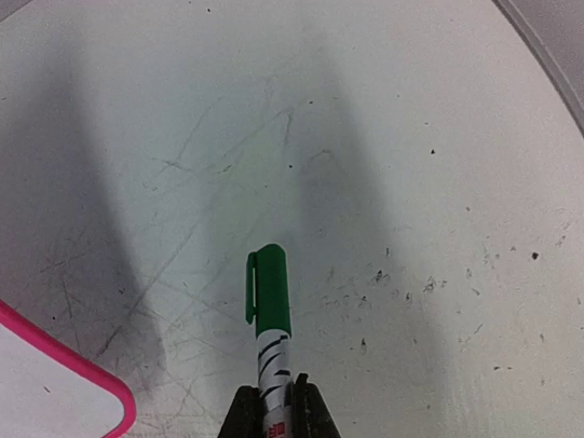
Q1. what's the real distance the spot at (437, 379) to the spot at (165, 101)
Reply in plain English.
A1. The segment joining the spot at (437, 379) and the spot at (165, 101) has a length of 23.0 cm.

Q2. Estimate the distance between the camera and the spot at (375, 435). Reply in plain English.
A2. The camera sees the spot at (375, 435) at a depth of 15.7 cm.

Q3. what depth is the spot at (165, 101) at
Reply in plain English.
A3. Along the camera's viewing axis, the spot at (165, 101) is 22.9 cm out.

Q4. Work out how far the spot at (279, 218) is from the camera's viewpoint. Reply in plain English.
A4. In this image, the depth of the spot at (279, 218) is roughly 19.5 cm.

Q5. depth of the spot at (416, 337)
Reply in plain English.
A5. The depth of the spot at (416, 337) is 16.8 cm.

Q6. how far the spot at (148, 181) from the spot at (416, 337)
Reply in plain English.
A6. The straight-line distance between the spot at (148, 181) and the spot at (416, 337) is 17.4 cm.

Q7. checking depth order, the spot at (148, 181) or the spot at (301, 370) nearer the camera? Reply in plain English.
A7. Weighing the spot at (148, 181) against the spot at (301, 370) for camera distance, the nearer is the spot at (301, 370).

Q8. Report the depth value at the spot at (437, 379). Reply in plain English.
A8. The spot at (437, 379) appears at a camera distance of 16.1 cm.

